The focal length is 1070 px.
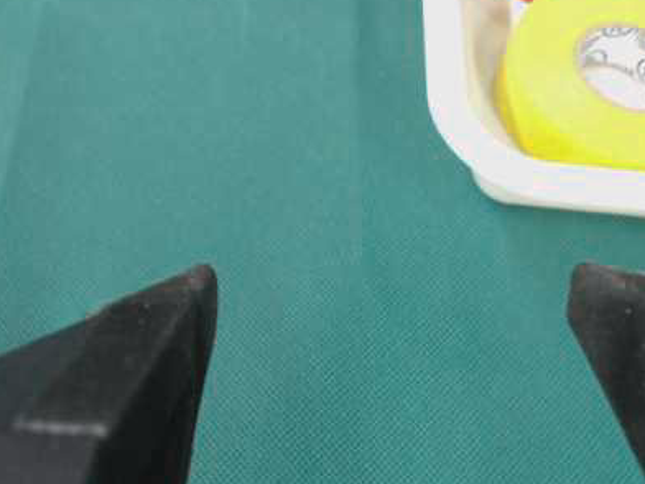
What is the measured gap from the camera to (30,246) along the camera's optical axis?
29.2 centimetres

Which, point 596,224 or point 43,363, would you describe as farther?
point 596,224

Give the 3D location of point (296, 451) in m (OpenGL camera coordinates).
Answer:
(-0.006, -0.053, -0.272)

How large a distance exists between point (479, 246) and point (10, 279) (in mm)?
134

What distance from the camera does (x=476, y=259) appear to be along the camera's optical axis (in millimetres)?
313

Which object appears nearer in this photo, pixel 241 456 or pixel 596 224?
pixel 241 456

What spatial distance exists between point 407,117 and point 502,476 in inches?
4.63

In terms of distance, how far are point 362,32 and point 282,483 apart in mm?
159

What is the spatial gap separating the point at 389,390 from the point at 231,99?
10.6 centimetres

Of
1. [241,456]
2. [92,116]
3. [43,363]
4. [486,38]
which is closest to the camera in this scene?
[43,363]

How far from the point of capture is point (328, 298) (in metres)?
0.298

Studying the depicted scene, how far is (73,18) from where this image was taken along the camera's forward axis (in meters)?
0.341

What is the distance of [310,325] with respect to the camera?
293mm

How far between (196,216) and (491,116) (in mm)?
100

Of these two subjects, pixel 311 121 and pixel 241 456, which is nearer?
pixel 241 456

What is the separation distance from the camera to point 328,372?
0.937ft

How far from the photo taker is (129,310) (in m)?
0.125

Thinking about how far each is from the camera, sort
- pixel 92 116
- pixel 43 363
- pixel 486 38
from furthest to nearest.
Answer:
pixel 486 38, pixel 92 116, pixel 43 363

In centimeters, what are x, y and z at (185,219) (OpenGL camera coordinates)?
(-3.9, 0.6, -30.5)

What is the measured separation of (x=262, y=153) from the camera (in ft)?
1.057

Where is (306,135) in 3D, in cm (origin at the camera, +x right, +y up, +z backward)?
(-0.5, 3.3, -32.9)

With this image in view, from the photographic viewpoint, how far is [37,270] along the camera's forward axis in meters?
0.288

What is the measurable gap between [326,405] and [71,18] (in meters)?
0.153
